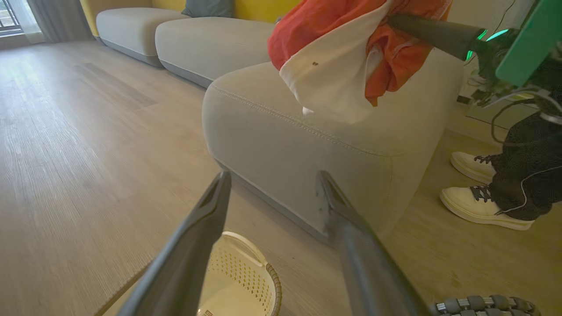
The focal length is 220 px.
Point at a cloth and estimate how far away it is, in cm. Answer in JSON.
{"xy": [344, 59], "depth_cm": 19.9}
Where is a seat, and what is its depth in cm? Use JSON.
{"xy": [127, 24], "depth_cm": 153.9}
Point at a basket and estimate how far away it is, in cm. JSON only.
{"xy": [240, 292], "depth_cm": 46.5}
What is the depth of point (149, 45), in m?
1.49
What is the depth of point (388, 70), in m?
0.21
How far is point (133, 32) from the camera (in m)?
1.51
